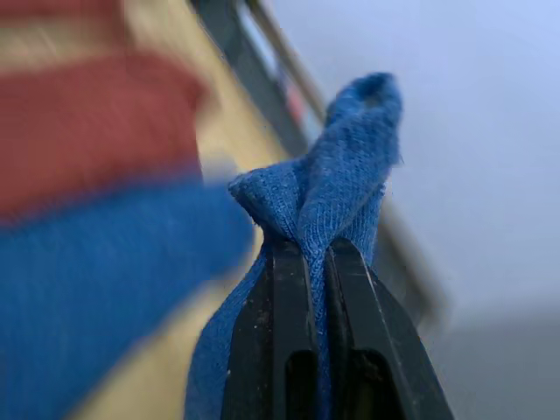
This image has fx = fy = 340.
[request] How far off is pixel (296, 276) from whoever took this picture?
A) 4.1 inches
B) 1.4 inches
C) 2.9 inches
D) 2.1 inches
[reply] C
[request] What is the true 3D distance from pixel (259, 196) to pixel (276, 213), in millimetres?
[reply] 8 millimetres.
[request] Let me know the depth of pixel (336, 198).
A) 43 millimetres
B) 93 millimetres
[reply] B
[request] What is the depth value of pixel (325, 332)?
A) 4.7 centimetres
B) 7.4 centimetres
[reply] B
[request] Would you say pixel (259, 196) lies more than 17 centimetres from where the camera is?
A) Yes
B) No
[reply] B
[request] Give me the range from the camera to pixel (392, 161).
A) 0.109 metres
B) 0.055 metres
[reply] A
